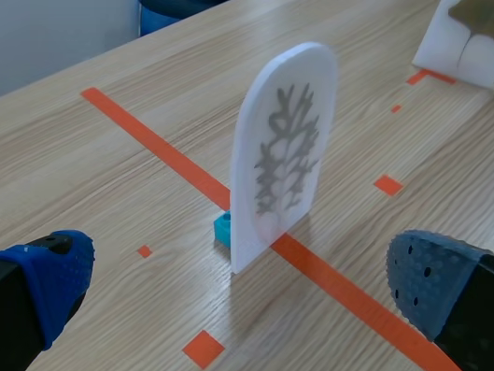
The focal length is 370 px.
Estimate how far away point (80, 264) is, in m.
0.106
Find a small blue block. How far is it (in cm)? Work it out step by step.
Location: (222, 229)
Endpoints: (222, 214), (222, 244)
Size in pixels = 244 - 214 = 30 px
Real size: about 2.4 cm
Depth = focal length * real size / size in pixels = 370 * 2.4 / 30 = 29.6 cm
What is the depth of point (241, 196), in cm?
21.3
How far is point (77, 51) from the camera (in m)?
1.391
